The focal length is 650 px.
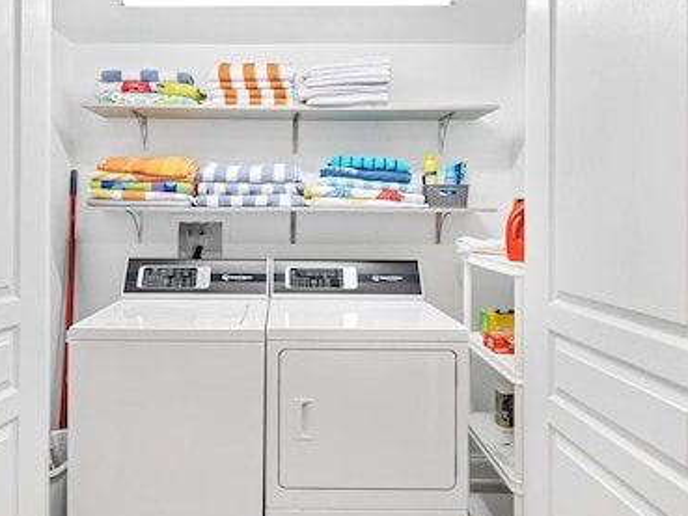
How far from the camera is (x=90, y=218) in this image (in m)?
2.81

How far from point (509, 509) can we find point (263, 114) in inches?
76.5

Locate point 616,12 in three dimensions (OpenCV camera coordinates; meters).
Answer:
(0.55, -0.51, 1.36)

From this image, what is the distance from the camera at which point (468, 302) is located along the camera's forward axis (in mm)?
2706

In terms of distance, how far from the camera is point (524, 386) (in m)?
1.97

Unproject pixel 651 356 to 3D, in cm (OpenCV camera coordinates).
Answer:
(56, 18, 128)

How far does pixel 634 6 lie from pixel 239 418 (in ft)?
5.11

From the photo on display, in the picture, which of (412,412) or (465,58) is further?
(465,58)

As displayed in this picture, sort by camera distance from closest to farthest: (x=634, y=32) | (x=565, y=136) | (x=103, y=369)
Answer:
(x=634, y=32), (x=565, y=136), (x=103, y=369)

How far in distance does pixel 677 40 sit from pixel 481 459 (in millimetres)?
2240

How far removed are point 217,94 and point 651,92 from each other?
1.77 metres

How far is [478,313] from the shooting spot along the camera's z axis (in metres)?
2.99

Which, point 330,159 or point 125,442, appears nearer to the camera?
point 125,442

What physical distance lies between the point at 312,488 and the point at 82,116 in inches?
73.3

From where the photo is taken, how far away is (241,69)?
259 centimetres

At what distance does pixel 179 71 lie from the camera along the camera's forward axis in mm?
2791

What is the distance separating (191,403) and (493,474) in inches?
61.6

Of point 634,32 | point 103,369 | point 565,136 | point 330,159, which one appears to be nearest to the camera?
point 634,32

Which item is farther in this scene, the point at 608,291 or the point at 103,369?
the point at 103,369

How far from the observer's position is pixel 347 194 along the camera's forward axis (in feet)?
8.80

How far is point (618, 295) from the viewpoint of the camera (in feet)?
4.55

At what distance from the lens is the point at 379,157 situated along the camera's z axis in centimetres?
288

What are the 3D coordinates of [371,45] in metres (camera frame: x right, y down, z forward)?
(0.12, -0.95, 2.87)
